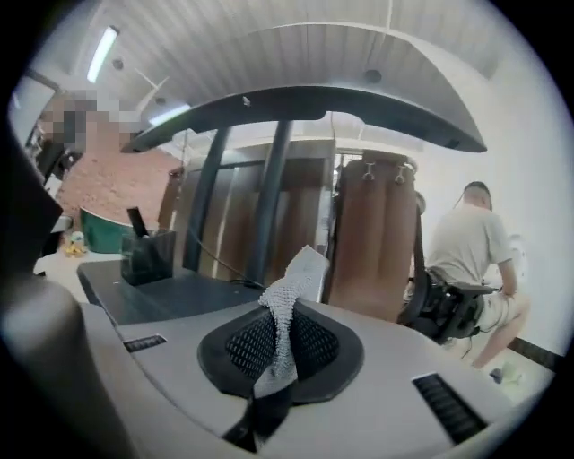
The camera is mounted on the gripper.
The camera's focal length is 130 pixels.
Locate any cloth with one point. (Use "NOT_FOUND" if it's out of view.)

(289, 297)

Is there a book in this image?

no

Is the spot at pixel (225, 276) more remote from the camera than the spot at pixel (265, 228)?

yes

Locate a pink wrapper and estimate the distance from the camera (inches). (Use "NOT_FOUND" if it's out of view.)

NOT_FOUND

